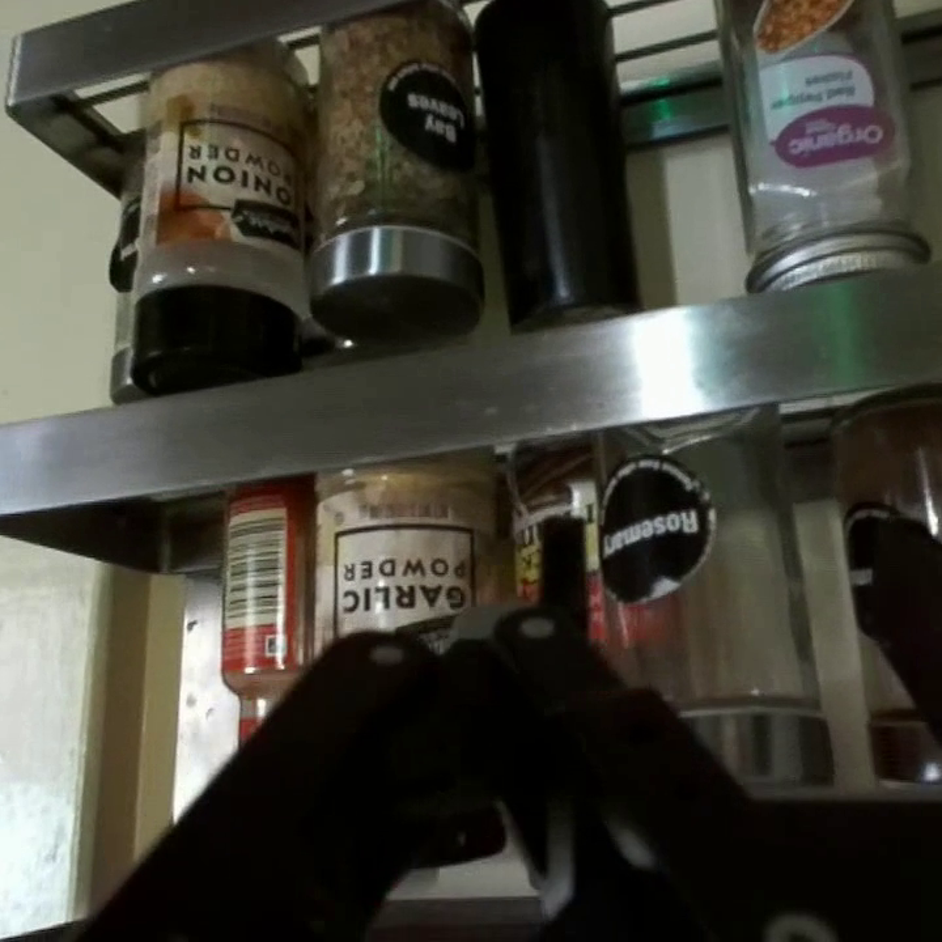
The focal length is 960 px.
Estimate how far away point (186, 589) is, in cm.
31.5
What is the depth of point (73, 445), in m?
0.237
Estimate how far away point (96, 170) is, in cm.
31.2
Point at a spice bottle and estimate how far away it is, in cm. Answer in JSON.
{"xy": [395, 259], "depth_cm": 23.0}
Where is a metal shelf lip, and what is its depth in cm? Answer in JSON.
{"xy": [88, 482], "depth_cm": 23.3}
